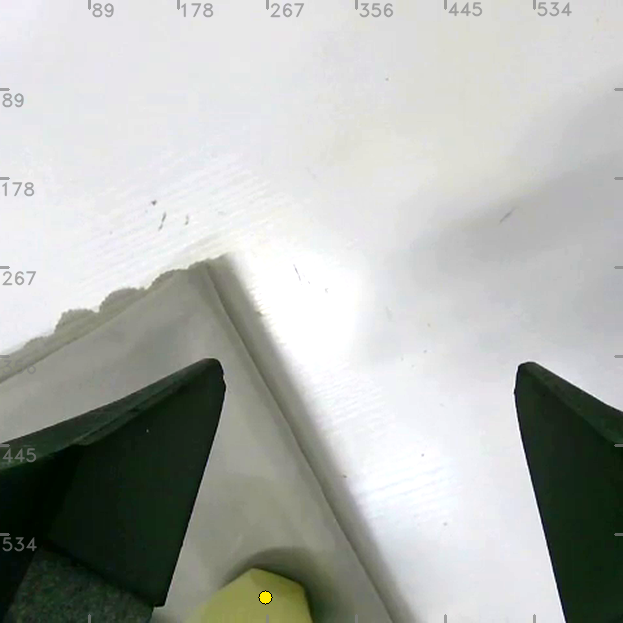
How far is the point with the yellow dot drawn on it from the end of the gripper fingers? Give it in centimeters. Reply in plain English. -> Around 20.3 cm, I'd say.
